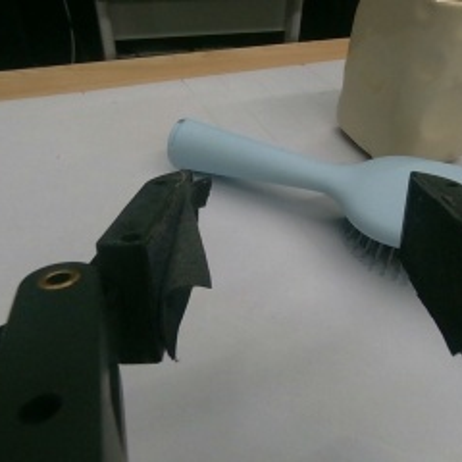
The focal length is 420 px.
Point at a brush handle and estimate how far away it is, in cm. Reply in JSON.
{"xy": [212, 151], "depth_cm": 24.0}
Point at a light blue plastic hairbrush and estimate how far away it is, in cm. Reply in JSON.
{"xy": [364, 185], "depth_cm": 21.3}
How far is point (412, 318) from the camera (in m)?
0.199
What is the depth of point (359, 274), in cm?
21.5
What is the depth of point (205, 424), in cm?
15.4
